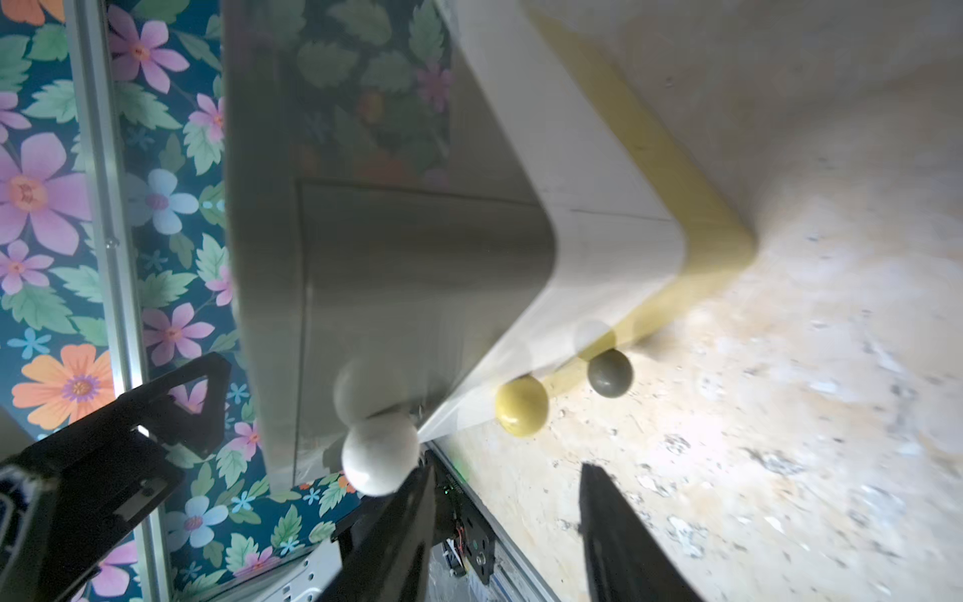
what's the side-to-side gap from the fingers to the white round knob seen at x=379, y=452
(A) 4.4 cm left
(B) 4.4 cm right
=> A
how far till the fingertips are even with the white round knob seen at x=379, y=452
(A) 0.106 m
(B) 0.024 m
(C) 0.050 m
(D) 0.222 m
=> B
